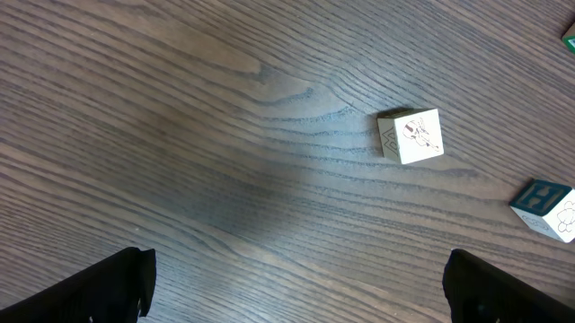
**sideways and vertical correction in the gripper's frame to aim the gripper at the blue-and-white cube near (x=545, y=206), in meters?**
Right by 0.190 meters / down by 0.051 meters

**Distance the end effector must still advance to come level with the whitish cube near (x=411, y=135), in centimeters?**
Around 10.7 centimeters

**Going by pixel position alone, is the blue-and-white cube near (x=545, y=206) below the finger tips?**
No

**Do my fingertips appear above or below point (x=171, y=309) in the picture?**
Above

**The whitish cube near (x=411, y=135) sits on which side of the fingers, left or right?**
Right

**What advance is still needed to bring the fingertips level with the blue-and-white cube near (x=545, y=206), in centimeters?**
Around 10.6 centimeters

